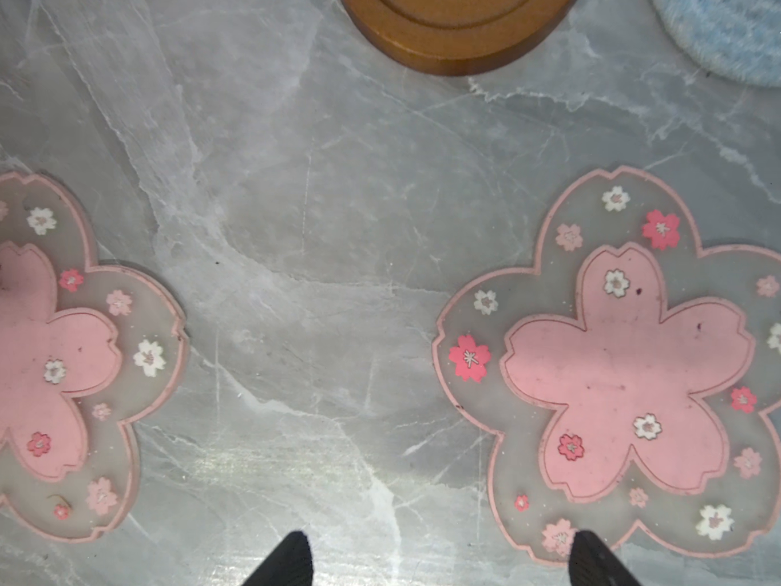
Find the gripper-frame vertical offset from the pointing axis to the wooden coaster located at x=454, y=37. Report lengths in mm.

116 mm up

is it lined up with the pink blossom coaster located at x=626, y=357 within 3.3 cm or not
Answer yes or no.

no

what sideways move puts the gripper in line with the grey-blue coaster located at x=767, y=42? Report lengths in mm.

130 mm to the right

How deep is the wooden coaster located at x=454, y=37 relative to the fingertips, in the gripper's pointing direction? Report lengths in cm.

12.3 cm

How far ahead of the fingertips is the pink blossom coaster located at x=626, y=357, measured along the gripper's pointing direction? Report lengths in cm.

7.5 cm

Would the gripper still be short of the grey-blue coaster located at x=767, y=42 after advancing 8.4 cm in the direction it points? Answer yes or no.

yes

